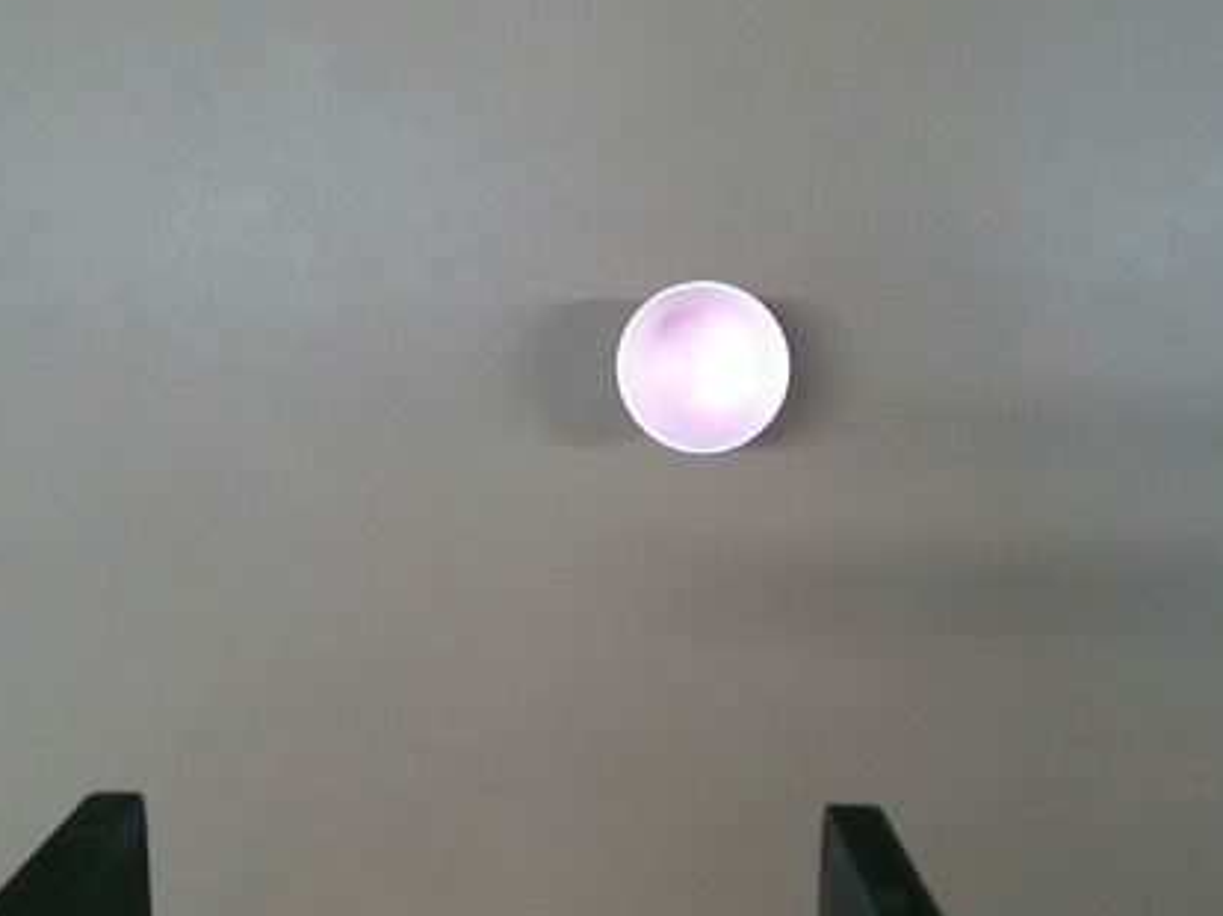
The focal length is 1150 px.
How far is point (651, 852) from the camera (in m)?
0.62
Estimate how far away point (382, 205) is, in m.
0.59
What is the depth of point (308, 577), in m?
0.62
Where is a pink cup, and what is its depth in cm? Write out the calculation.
Location: (704, 361)
Opposite edges: (703, 282), (703, 453)
Apparent size = 453 - 282 = 171 px
Real size ≈ 8.4 cm
Distance = focal length * real size / apparent size = 1150 * 8.4 / 171 = 56.5 cm
